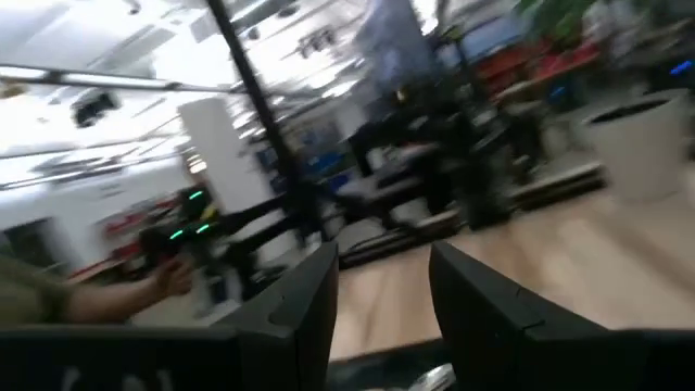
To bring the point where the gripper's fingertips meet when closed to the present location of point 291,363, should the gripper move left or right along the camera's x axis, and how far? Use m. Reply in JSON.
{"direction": "left", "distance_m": 0.020}

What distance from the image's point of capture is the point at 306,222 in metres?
0.868

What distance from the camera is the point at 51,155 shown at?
4.493 metres

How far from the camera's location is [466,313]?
0.078 meters

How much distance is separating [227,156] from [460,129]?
143.25 inches

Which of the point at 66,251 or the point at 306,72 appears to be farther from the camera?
the point at 306,72

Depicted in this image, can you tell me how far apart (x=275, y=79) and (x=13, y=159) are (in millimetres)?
3377

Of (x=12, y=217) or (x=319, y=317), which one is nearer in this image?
(x=319, y=317)

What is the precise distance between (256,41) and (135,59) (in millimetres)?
1634

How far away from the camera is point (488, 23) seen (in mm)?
4002

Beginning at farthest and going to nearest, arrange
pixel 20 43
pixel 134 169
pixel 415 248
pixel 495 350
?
1. pixel 134 169
2. pixel 20 43
3. pixel 415 248
4. pixel 495 350

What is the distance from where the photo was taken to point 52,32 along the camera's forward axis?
389.2 cm

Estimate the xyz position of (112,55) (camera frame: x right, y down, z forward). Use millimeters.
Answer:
(-3055, -1825, 4512)

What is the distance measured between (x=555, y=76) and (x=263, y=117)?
402.7cm

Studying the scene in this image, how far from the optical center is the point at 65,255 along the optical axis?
405.0 centimetres

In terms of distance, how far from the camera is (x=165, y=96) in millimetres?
5104

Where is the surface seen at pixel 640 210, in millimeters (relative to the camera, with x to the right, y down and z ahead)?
(459, 20, 552)

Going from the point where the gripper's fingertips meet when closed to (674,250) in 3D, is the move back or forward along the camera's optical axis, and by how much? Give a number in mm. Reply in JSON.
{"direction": "forward", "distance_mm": 313}

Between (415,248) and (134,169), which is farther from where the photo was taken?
(134,169)

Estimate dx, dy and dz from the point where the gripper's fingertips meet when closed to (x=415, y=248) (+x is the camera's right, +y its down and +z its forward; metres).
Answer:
(0.144, 0.100, 0.720)

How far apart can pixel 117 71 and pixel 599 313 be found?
19.085 feet

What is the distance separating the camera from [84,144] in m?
4.728

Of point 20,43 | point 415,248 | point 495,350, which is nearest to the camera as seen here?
point 495,350

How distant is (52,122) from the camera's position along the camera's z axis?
4.487m

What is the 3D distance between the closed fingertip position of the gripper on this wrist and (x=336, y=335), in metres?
0.521

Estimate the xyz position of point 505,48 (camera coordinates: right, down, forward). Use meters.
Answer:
(1.754, -1.674, 3.942)

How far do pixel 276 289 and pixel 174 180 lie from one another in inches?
228.55
